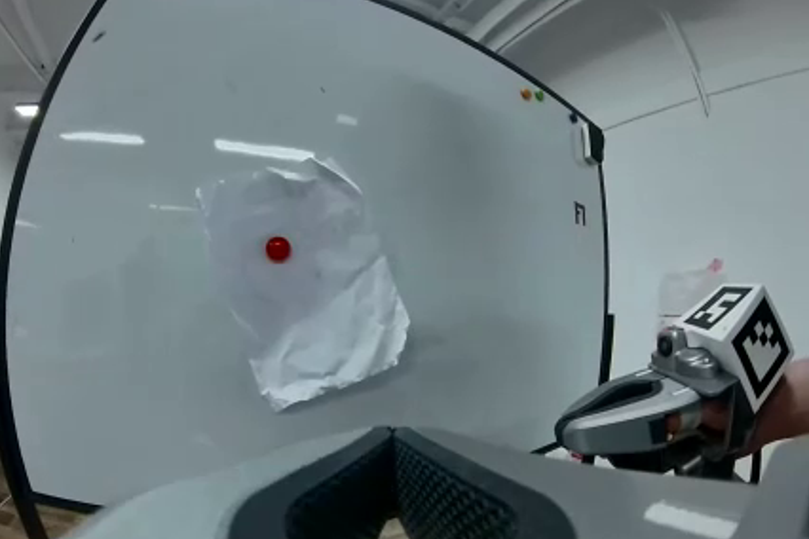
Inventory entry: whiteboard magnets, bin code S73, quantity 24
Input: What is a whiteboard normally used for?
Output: It is normally used for writing and drawing with erasable markers.
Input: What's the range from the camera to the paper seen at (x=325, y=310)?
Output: 36.1 centimeters
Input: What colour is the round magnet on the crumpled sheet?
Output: The round magnet on the sheet is red.
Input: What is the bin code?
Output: The bin code is S73.
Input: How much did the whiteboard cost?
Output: The photo can't tell that.
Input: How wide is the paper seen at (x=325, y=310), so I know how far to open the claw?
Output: 21.5 centimeters
